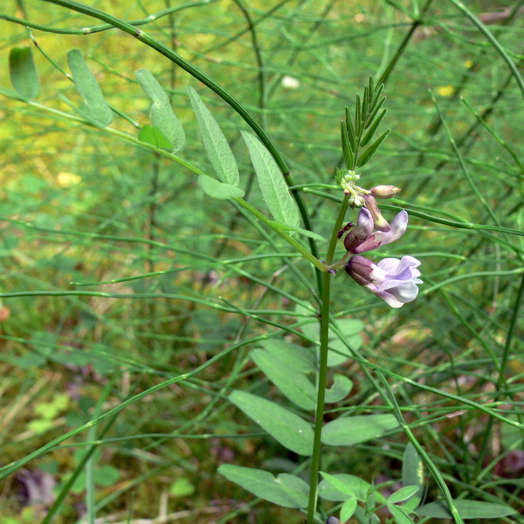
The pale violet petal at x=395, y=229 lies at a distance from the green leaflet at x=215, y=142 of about 0.04 m.
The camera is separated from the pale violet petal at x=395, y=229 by 0.13 m.
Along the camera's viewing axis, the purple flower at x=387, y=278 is 0.13 m out.
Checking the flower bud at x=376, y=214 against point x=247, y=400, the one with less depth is the flower bud at x=376, y=214.
